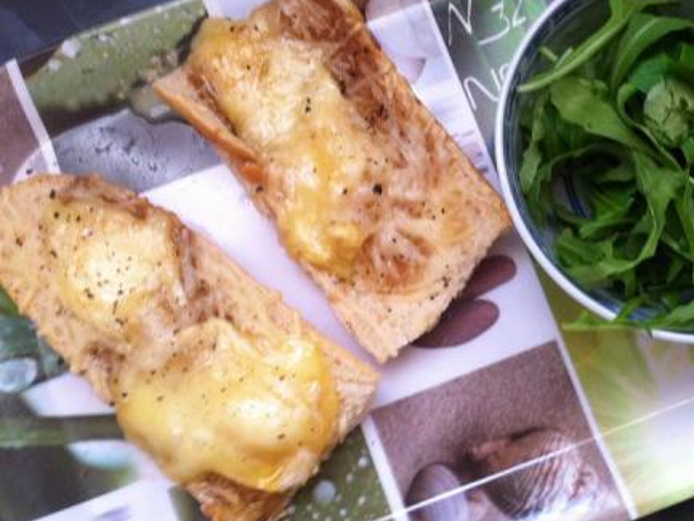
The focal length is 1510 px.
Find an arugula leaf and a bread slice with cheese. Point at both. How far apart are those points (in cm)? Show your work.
Arugula leaf: pixel (600, 36), depth ~ 47.6 cm
Bread slice with cheese: pixel (178, 345), depth ~ 50.1 cm
Difference in the image plane ~ 16.9 cm
Depth difference = 50.1 - 47.6 = 2.5 cm
Total distance = sqrt(difference in the image plane**2 + depth difference**2) = sqrt(16.9**2 + 2.5**2) = 17.1 cm
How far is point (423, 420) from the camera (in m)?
0.520
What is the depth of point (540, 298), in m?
0.525
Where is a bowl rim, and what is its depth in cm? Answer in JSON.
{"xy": [584, 294], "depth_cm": 47.5}
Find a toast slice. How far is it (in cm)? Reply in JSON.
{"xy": [156, 319], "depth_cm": 50.3}
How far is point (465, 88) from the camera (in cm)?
53.8
